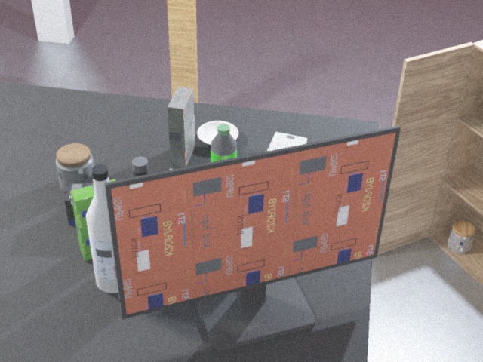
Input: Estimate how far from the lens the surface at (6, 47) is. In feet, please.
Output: ~13.5 feet
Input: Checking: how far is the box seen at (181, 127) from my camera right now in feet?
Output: ~6.0 feet
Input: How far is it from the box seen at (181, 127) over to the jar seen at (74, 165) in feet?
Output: ~0.9 feet
